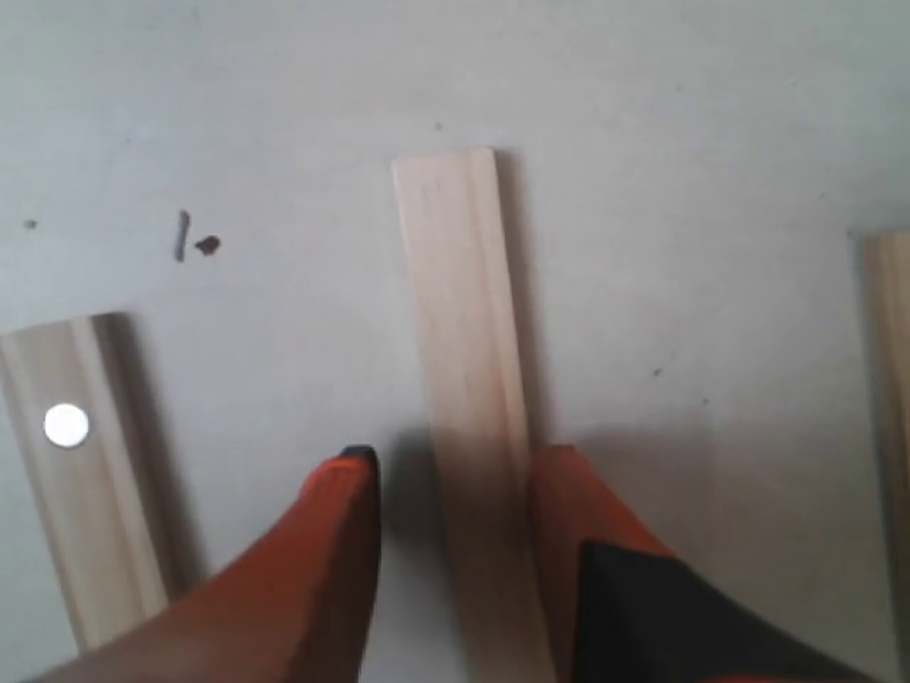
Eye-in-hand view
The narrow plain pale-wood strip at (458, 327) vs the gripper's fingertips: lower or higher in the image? Higher.
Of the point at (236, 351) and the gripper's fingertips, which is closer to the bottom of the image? The gripper's fingertips.
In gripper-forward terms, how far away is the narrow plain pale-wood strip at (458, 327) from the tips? Roughly 1.5 cm.
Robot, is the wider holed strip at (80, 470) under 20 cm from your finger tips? Yes.
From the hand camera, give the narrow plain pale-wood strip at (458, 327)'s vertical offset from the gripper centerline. Up by 2.5 cm.
